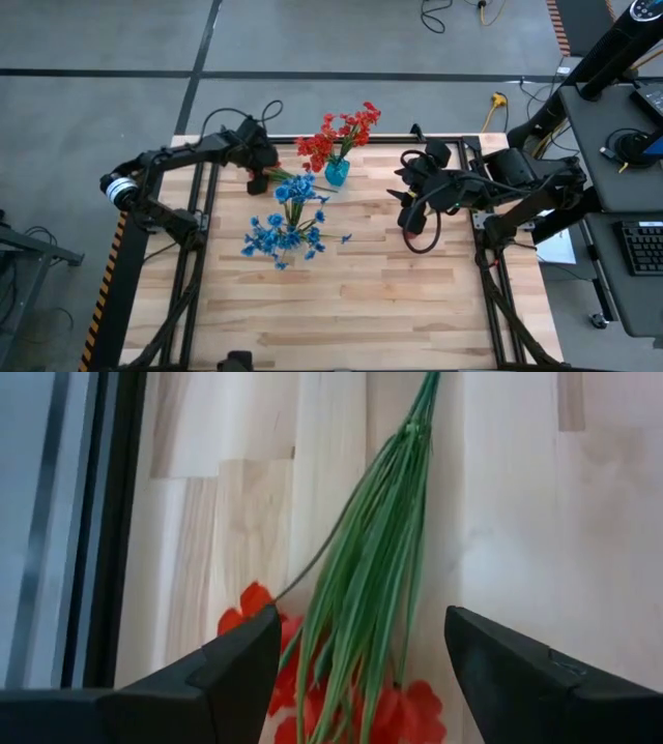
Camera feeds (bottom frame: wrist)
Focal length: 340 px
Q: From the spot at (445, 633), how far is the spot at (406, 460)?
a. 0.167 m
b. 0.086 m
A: b. 0.086 m
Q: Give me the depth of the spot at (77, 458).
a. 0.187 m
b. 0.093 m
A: a. 0.187 m
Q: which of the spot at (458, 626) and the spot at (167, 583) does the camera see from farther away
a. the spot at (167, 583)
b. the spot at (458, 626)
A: a. the spot at (167, 583)
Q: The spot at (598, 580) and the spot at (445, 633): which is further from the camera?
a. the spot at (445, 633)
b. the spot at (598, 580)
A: b. the spot at (598, 580)
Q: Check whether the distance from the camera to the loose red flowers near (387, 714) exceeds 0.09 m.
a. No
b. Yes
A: b. Yes
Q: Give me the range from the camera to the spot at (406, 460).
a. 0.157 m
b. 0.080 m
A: a. 0.157 m
